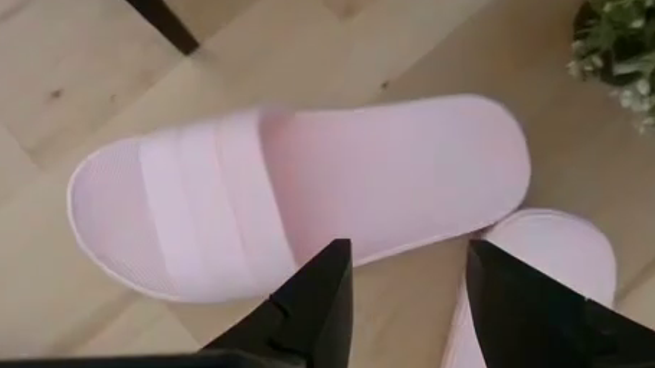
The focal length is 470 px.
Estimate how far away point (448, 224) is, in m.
0.27
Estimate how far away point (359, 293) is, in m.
0.28
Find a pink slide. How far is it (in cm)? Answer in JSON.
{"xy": [212, 200], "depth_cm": 21.9}
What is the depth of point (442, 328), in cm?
28.0
